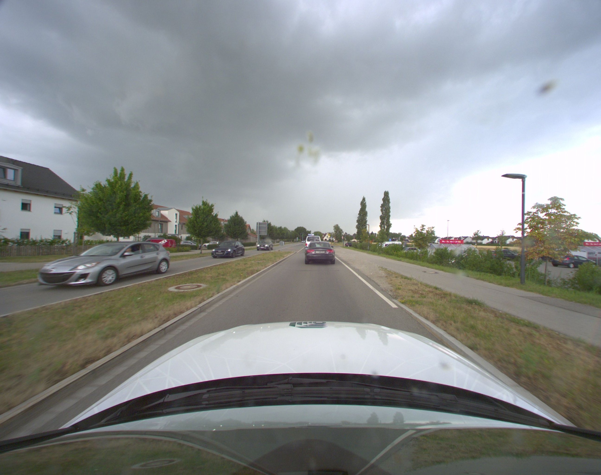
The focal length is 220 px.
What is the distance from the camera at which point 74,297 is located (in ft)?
17.6

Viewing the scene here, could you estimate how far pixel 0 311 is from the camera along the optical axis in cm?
472

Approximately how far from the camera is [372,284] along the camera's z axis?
746cm

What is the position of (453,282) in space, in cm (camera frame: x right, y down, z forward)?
(561, 174, 850)

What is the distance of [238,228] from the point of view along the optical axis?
131 ft

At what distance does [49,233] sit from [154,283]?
1117 inches

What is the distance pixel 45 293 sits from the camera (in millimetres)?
6257

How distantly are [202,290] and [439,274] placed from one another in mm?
10444

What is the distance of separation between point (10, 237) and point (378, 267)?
3319cm

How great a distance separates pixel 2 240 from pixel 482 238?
92116 mm

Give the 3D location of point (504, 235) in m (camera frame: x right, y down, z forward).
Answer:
(34.47, -0.15, 38.73)

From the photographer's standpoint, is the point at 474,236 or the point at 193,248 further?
the point at 474,236

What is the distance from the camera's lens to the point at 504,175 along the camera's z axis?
825cm

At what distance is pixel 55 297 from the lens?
237 inches

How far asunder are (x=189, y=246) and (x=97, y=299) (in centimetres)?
4063

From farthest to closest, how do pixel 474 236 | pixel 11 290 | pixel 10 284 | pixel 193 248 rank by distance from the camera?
pixel 474 236 → pixel 193 248 → pixel 10 284 → pixel 11 290

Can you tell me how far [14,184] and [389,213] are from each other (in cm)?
7108

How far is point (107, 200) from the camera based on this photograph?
15373 millimetres

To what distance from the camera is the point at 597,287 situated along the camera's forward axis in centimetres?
874

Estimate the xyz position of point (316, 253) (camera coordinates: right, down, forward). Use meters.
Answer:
(0.66, 0.96, 12.79)

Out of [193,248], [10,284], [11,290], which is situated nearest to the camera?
[11,290]

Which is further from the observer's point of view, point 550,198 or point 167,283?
point 550,198

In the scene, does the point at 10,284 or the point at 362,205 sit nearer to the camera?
the point at 10,284
